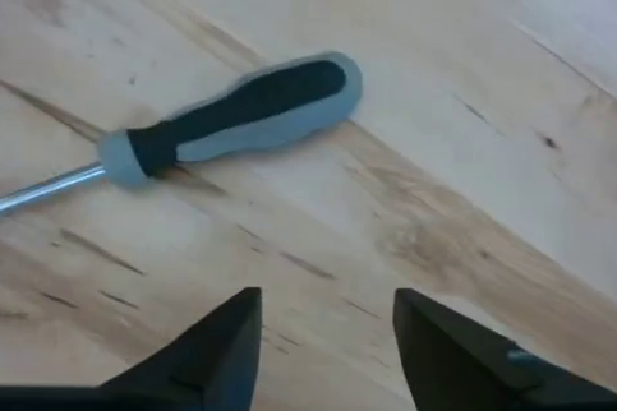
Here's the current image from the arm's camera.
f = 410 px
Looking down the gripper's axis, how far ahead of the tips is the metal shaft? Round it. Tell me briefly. Something like 2 inches.
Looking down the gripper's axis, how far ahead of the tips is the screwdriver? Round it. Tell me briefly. Something like 2 inches.
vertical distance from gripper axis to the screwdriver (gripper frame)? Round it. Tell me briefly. Jog 2 inches up.
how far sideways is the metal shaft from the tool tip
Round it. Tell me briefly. 4 inches to the left, more or less.
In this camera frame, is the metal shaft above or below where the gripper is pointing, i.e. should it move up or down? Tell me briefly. Go up.
